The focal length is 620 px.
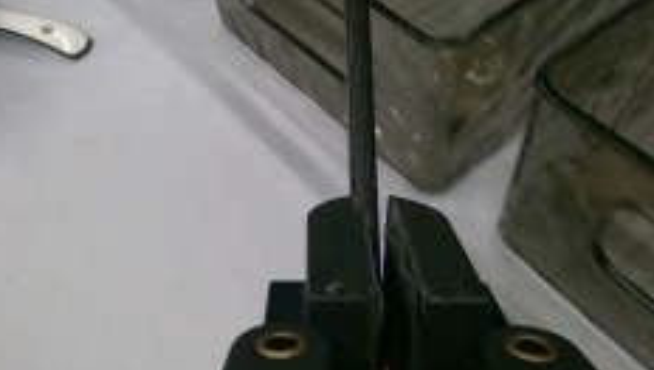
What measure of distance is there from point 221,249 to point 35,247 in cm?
7.7

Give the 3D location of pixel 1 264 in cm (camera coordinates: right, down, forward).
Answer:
(-12.9, 3.1, 23.8)

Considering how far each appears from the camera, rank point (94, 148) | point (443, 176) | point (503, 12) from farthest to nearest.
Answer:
point (94, 148) > point (443, 176) > point (503, 12)

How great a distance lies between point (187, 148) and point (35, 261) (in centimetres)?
7.6

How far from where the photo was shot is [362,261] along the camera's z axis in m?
0.08

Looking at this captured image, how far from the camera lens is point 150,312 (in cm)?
21.8

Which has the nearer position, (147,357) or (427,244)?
(427,244)

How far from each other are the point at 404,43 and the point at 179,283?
117 millimetres

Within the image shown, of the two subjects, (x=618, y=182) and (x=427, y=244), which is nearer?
(x=427, y=244)

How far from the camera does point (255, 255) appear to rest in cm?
22.8

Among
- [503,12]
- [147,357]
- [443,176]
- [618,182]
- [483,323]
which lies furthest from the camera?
[443,176]

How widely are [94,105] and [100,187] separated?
0.05m

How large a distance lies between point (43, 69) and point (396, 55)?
0.20 m

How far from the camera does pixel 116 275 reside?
0.23 meters

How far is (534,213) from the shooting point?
192mm

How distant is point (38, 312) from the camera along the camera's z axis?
0.22 meters

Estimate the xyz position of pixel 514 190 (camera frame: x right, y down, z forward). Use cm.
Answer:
(5.9, 0.2, 19.6)

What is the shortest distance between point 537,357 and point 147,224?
0.20 metres

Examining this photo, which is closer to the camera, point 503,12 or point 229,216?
point 503,12

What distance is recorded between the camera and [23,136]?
0.28 metres

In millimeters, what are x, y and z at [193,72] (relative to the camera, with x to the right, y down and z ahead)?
(-64, -53, 290)

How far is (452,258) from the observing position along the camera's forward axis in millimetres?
81

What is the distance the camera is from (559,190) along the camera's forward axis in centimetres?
17.6
